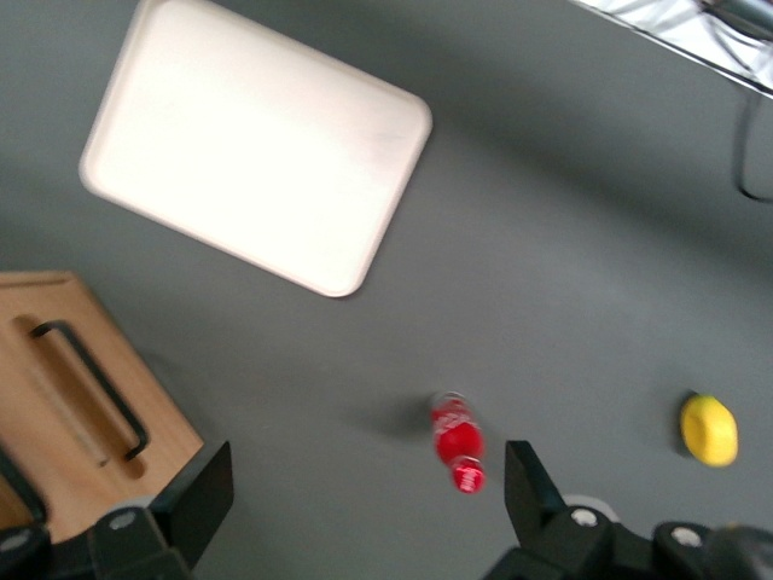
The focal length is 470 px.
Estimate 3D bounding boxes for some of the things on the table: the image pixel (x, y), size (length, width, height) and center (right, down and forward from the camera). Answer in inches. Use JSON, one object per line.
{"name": "red soda bottle", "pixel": [459, 442], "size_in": [1.9, 1.5, 7.4], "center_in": [3.0, 6.2, 20.3]}
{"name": "yellow lemon", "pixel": [709, 430], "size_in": [3.0, 1.8, 2.1], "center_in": [15.7, 6.8, 22.7]}

